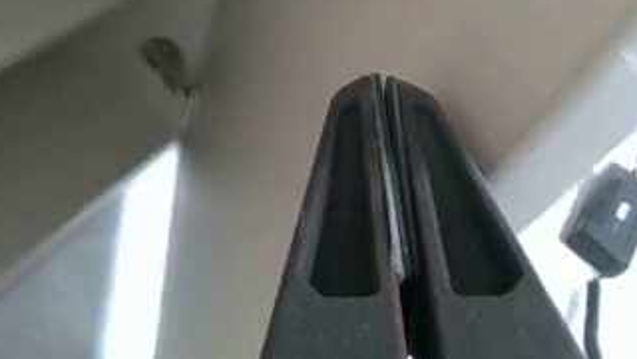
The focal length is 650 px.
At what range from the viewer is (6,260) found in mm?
570

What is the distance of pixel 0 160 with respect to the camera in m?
0.61

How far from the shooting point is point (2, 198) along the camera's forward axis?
596mm

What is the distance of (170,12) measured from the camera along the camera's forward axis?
562 millimetres

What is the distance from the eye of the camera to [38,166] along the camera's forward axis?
2.042ft

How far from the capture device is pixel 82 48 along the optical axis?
2.213ft

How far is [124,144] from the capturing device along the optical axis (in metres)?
0.67
